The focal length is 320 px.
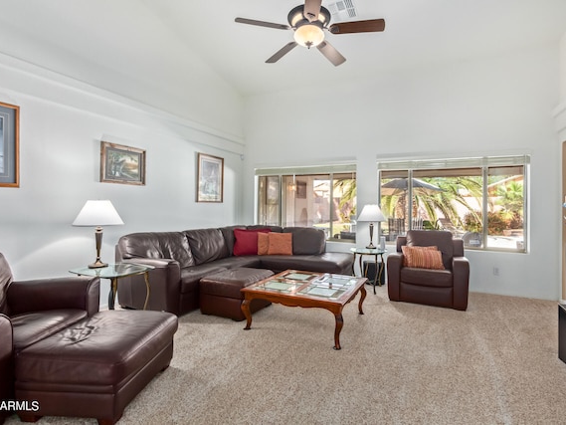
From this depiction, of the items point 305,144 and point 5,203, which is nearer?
point 5,203

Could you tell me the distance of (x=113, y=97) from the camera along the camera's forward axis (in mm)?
3853

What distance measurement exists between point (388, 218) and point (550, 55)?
10.1 feet

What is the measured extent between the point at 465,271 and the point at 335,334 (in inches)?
79.8

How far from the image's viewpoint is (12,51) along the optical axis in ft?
9.72

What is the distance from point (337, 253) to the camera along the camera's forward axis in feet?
16.8

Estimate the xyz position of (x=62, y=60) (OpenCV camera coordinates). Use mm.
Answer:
(-2323, -1603, 3357)

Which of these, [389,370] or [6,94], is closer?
[389,370]

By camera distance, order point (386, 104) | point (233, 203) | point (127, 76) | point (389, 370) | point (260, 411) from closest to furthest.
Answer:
point (260, 411)
point (389, 370)
point (127, 76)
point (386, 104)
point (233, 203)

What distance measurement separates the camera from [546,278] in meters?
4.27

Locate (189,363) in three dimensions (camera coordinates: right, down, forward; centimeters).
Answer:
(-72, 117, 244)

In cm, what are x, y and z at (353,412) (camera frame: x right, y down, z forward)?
(42, 119, 188)

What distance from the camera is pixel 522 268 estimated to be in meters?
4.40

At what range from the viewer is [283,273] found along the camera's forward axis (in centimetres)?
385

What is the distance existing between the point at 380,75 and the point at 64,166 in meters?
4.70

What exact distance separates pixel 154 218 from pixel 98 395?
3.07 m

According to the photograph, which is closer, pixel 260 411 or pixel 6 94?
pixel 260 411

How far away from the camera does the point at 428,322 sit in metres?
3.32

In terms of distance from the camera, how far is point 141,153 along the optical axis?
432 cm

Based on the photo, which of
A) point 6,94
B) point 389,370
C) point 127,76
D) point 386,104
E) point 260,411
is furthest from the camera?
point 386,104

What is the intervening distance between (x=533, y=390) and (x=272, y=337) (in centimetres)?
197

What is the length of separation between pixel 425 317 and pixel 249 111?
4.85 metres

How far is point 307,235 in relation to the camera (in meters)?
5.28
